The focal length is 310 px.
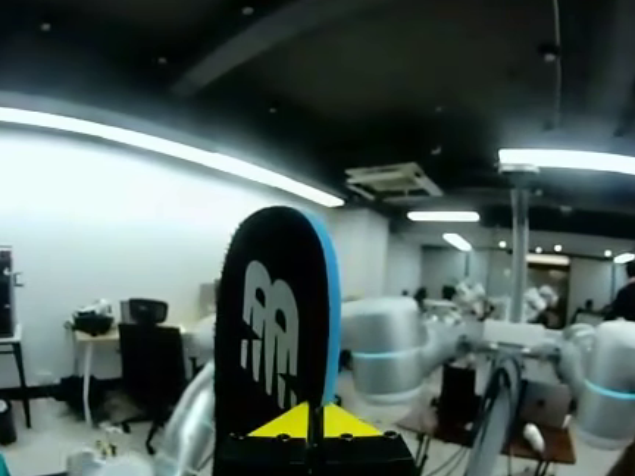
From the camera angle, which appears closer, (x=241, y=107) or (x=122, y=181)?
(x=122, y=181)

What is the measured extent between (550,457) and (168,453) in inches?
49.65

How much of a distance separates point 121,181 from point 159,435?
2395 millimetres

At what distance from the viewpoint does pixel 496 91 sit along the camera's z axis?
2545 millimetres

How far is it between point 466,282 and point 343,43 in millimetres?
3008

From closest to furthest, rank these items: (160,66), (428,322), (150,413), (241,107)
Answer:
(428,322), (150,413), (160,66), (241,107)

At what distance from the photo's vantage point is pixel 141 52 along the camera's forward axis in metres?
2.226

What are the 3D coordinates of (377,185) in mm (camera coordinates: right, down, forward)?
(789, -712, 4086)

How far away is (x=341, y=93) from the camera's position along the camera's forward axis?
126.22 inches

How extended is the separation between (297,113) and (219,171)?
1.202m

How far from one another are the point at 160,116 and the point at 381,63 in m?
2.177

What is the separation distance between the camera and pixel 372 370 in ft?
1.498

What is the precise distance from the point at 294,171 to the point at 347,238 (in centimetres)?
176.7

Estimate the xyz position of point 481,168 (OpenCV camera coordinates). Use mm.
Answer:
(2301, -1070, 3921)

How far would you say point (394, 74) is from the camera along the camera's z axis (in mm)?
2734

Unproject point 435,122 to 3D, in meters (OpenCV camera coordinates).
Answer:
(1.419, -1.457, 3.437)

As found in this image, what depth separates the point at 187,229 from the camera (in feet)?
10.742

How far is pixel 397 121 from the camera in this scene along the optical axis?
361.5 centimetres

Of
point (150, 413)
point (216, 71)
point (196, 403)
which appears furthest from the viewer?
point (216, 71)

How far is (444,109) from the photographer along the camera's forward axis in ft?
10.293

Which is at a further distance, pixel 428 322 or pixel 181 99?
pixel 181 99

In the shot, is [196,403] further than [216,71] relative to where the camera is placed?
No

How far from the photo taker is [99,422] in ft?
5.631
